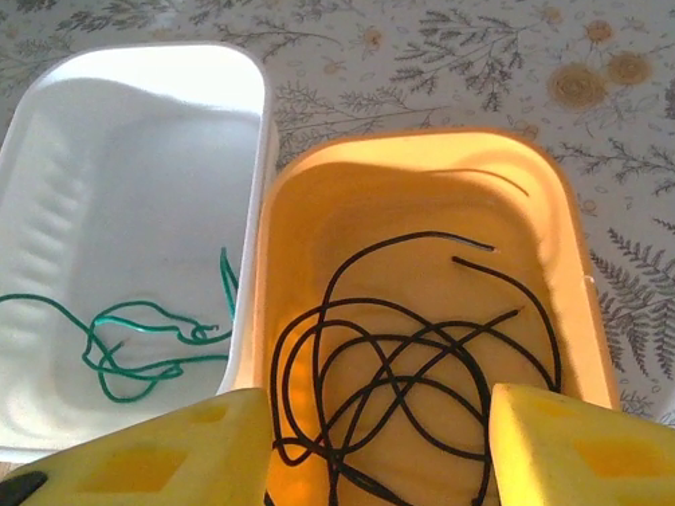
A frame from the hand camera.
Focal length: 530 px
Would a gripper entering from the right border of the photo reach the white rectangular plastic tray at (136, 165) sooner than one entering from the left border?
no

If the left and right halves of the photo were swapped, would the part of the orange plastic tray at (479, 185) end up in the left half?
yes

